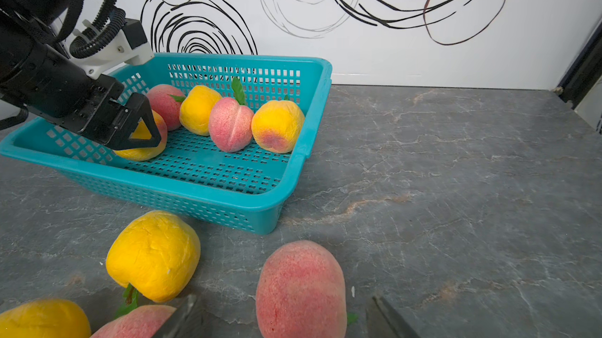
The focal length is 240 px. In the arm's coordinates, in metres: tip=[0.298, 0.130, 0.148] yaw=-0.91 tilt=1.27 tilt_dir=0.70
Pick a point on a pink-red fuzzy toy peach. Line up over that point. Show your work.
Pink-red fuzzy toy peach: at (300, 289)
Going straight down, the gripper lands at: (309, 335)
Offset right in the image ≈ -0.005 m
Offset up in the image ≈ 0.023 m
Image right, in the arm's axes = (cos(yaw), sin(yaw)) = (cos(-0.91), sin(-0.91)) = (0.614, -0.790)
Image up, in the arm's axes = (-sin(yaw), cos(yaw)) = (0.790, 0.614)
Move = offset right × image right + offset up × image up = -0.005 × (0.614, -0.790) + 0.023 × (0.790, 0.614) = (0.015, 0.018) m
Target = tip + move = (0.298, 0.130) + (0.015, 0.018) = (0.313, 0.148) m
Distance to move = √(0.015² + 0.018²) = 0.023 m
Lined up already (within 0.02 m)? 0.023 ≥ 0.02, so no
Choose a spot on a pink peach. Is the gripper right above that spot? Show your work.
Pink peach: at (162, 103)
Going straight down, the gripper lands at: (309, 335)
Offset right in the image ≈ -0.221 m
Offset up in the image ≈ 0.294 m
Image right, in the arm's axes = (cos(yaw), sin(yaw)) = (cos(-0.91), sin(-0.91)) = (0.614, -0.790)
Image up, in the arm's axes = (-sin(yaw), cos(yaw)) = (0.790, 0.614)
Move = offset right × image right + offset up × image up = -0.221 × (0.614, -0.790) + 0.294 × (0.790, 0.614) = (0.097, 0.355) m
Target = tip + move = (0.298, 0.130) + (0.097, 0.355) = (0.395, 0.485) m
Distance to move = √(0.097² + 0.355²) = 0.368 m
Lined up (within 0.02 m)? 0.368 ≥ 0.02, so no
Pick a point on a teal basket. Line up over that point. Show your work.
Teal basket: at (189, 168)
Going straight down, the gripper lands at: (309, 335)
Offset right in the image ≈ -0.173 m
Offset up in the image ≈ 0.206 m
Image right, in the arm's axes = (cos(yaw), sin(yaw)) = (cos(-0.91), sin(-0.91)) = (0.614, -0.790)
Image up, in the arm's axes = (-sin(yaw), cos(yaw)) = (0.790, 0.614)
Move = offset right × image right + offset up × image up = -0.173 × (0.614, -0.790) + 0.206 × (0.790, 0.614) = (0.057, 0.263) m
Target = tip + move = (0.298, 0.130) + (0.057, 0.263) = (0.355, 0.393) m
Distance to move = √(0.057² + 0.263²) = 0.269 m
Lined up already (within 0.02 m)? 0.269 ≥ 0.02, so no
